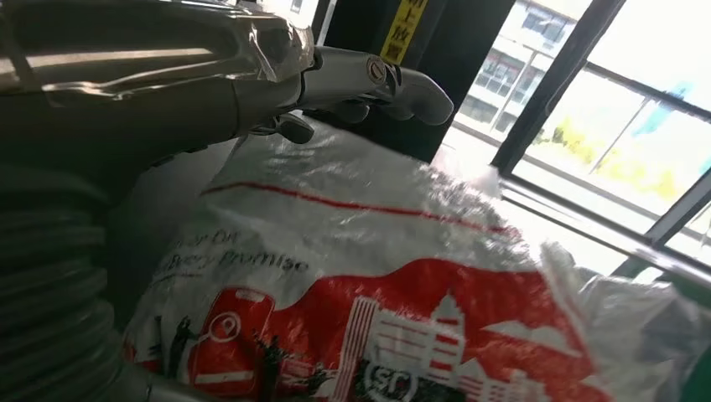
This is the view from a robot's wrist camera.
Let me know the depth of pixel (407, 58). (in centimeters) Depth: 35.5 centimeters.
